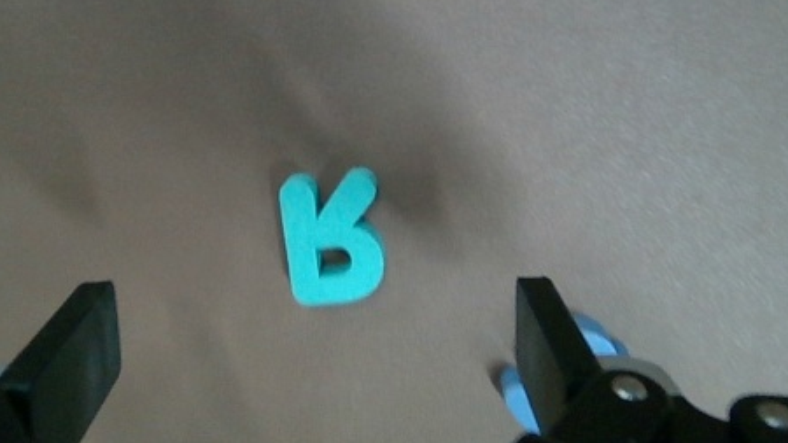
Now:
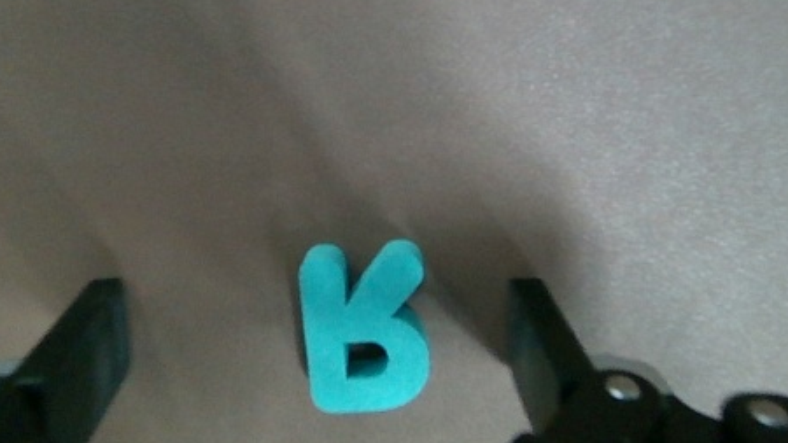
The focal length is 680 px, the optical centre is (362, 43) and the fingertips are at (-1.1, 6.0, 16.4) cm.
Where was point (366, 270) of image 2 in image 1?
[332, 193]
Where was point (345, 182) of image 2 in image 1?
[310, 118]
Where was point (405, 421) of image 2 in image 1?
[368, 311]
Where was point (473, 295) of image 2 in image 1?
[419, 206]
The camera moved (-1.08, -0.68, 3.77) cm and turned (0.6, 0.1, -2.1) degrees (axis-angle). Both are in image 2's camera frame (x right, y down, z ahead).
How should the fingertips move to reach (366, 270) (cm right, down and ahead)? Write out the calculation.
In image 1: (332, 193)
Lens distortion: small
Corrected for the turn = (332, 193) rotated by (-0.6, -0.1, 2.1) degrees = (325, 199)
Parallax in y = 199 - 270 = -71 px
Pixels from centre = 199 - 43 = 156 px
Depth = (focal length * move down - pixels from centre * move ahead) / parallax = (680 * (-0.68) - 156 * 3.77) / (-71) = (-462.4 - 588.12) / (-71) = -1050.52 / (-71) = 14.8 cm
Right of the camera = (x - centre x) * depth / focal length = (366 - 362) * 14.8 / 680 = 0.1 cm
Down from the camera = (y - centre y) * depth / focal length = (270 - 43) * 14.8 / 680 = 4.9 cm
From the fingertips = (right, down, depth) - fingertips = (0.1, 4.9, 14.8) - (-1.1, 6.0, 16.4) = (1.2, -1.1, -1.6) cm
Between the fingers? maybe
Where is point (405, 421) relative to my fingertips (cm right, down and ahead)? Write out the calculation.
In image 1: (368, 311)
Lens distortion: small
Corrected for the turn = (368, 311) rotated by (-0.6, -0.1, 2.1) degrees = (357, 319)
Parallax in y = 319 - 421 = -102 px
Pixels from centre = 319 - 43 = 276 px
Depth = (focal length * move down - pixels from centre * move ahead) / parallax = (680 * (-0.68) - 276 * 3.77) / (-102) = (-462.4 - 1040.52) / (-102) = -1502.92 / (-102) = 14.7 cm
Right of the camera = (x - centre x) * depth / focal length = (405 - 362) * 14.7 / 680 = 0.9 cm
Down from the camera = (y - centre y) * depth / focal length = (421 - 43) * 14.7 / 680 = 8.2 cm
From the fingertips = (right, down, depth) - fingertips = (0.9, 8.2, 14.7) - (-1.1, 6.0, 16.4) = (2.0, 2.2, -1.7) cm
Between the fingers? no
